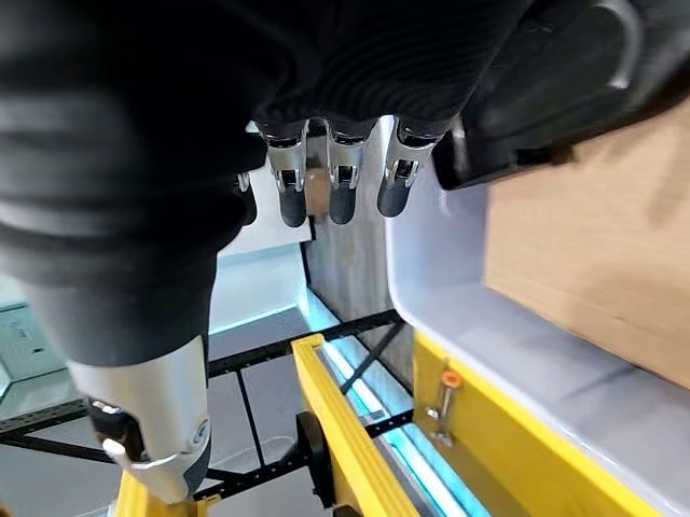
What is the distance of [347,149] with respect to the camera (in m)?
0.140

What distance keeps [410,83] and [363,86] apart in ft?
0.034

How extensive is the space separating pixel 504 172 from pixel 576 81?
0.110 m

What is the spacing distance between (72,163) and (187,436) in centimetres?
6.1

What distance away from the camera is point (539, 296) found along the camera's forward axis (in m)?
0.404

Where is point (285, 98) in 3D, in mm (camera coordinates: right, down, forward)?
(-9, -35, 68)

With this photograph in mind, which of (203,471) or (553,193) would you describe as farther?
(553,193)

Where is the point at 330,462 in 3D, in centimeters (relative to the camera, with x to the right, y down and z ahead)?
(0.4, 42.2, 76.9)

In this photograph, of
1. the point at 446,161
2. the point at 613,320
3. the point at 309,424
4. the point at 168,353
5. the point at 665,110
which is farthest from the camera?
the point at 309,424

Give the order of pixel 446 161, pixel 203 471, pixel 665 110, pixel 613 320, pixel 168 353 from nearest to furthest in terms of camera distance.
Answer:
pixel 168 353, pixel 203 471, pixel 665 110, pixel 613 320, pixel 446 161

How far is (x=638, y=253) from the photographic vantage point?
0.287m

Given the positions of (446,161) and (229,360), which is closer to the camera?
(446,161)

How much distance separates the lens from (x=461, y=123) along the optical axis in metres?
0.429

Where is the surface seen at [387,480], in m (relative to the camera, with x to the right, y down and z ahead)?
(0.094, 0.331, 0.549)

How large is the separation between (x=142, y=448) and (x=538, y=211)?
42.3cm

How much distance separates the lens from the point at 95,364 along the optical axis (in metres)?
0.062

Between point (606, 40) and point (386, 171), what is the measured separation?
0.247 m

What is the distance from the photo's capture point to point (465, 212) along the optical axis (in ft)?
1.612

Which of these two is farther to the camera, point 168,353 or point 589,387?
point 589,387

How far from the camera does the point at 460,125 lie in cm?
43.0

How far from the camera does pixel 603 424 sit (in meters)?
0.294

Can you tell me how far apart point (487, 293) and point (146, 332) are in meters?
0.505

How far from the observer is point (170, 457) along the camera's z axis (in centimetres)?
7.7
